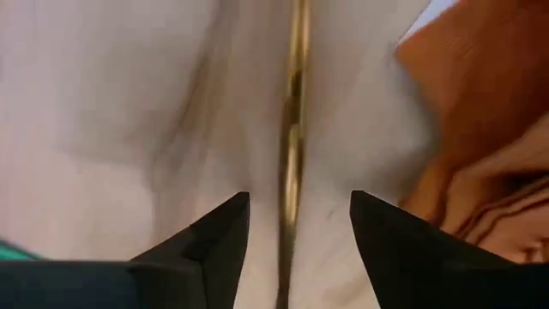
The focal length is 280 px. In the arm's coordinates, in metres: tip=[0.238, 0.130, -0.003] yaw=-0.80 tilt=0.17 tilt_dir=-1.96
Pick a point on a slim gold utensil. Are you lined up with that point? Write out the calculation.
Slim gold utensil: at (292, 163)
Where the gripper would land: (301, 203)
Error right in the image ≈ -0.004 m
Error up in the image ≈ 0.019 m
Image right, in the arm's axes = (cos(yaw), sin(yaw)) = (cos(-0.80), sin(-0.80)) = (0.697, -0.717)
Image up, in the arm's axes = (-sin(yaw), cos(yaw)) = (0.717, 0.697)
Move = error right × image right + error up × image up = -0.004 × (0.697, -0.717) + 0.019 × (0.717, 0.697) = (0.011, 0.016) m
Goal = tip + move = (0.238, 0.130) + (0.011, 0.016) = (0.249, 0.146) m
Distance to move = √(0.011² + 0.016²) = 0.019 m
Lined up (within 0.02 m)? 0.019 < 0.02, so yes
